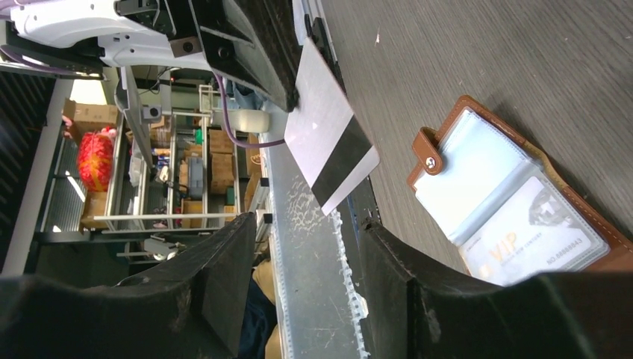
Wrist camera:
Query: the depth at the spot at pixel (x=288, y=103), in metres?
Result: 0.149 metres.
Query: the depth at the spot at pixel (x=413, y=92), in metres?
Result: 0.341 metres.
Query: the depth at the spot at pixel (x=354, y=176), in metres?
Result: 0.128 metres.
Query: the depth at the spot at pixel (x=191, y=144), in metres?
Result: 4.255 metres.
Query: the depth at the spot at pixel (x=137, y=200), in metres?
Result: 3.708 metres.
